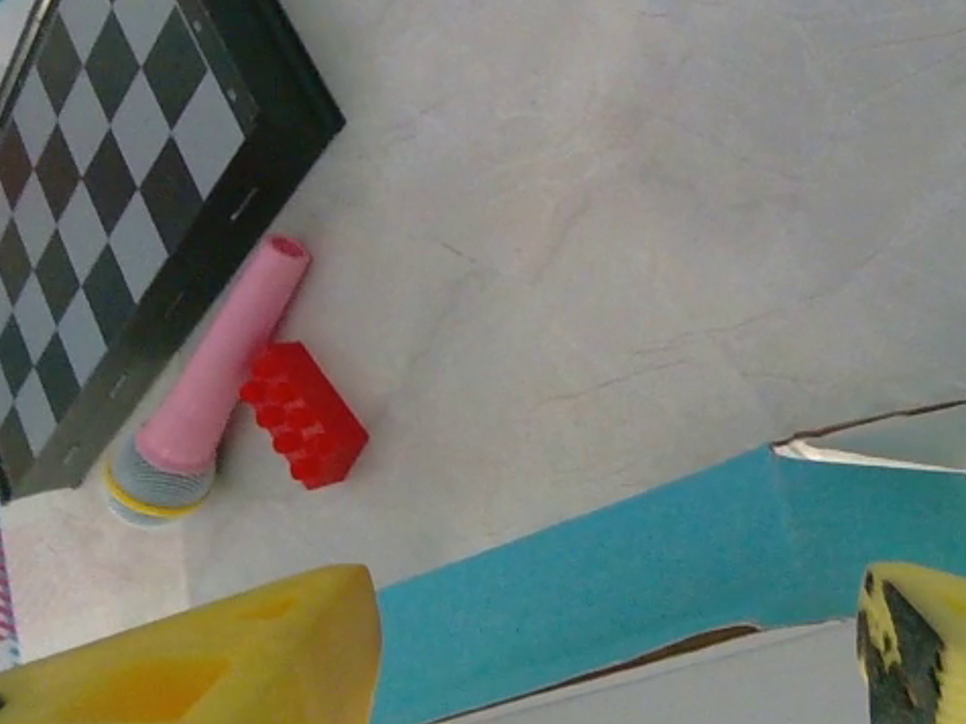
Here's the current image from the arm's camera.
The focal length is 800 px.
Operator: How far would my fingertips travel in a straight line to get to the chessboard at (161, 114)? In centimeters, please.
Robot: 35.8 cm from the fingertips.
